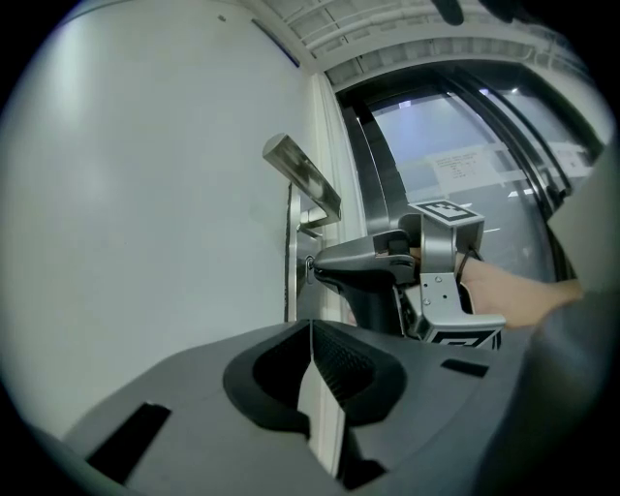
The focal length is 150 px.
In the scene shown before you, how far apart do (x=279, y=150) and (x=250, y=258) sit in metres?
0.10

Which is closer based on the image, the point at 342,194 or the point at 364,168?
the point at 342,194

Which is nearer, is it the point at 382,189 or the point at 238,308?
the point at 238,308

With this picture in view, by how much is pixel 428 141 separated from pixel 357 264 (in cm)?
88.6

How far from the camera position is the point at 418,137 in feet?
1.85

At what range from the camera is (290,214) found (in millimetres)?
192

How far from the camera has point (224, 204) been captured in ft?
0.38

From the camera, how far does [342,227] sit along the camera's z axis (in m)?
0.27

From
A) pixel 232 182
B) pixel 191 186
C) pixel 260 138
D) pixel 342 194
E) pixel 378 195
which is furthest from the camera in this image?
pixel 378 195

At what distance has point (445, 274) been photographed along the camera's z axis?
0.294ft

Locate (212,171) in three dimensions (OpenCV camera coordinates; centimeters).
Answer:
(-8.8, -6.8, 10.8)

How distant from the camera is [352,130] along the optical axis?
26.33 inches

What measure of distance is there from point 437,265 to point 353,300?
9.1 cm

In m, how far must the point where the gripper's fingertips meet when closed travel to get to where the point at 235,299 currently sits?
0.07

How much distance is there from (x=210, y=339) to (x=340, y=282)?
0.451ft

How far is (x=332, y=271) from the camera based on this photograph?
0.530 ft

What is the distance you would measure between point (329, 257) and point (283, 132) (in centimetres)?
22.6

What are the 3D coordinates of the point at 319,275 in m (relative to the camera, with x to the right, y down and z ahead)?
(0.011, 0.034, 0.179)

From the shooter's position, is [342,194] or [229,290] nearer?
[229,290]

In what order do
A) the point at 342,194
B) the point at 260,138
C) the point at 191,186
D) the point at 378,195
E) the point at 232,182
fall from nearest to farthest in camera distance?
the point at 191,186 → the point at 232,182 → the point at 260,138 → the point at 342,194 → the point at 378,195

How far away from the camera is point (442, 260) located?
0.308 ft

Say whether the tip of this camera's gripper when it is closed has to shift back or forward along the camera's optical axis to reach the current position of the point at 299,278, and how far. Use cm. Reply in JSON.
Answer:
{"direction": "forward", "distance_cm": 6.5}

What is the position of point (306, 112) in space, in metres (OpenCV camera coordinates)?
(-0.011, -0.369, 0.315)

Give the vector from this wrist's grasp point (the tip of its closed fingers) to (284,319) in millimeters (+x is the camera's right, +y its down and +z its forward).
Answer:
(-38, 28, 46)

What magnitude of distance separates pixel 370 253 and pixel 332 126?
1.418ft

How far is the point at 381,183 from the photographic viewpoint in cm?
63.0

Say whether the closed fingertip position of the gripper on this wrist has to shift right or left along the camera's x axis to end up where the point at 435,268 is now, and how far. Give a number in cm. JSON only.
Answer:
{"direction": "right", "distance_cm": 9.3}
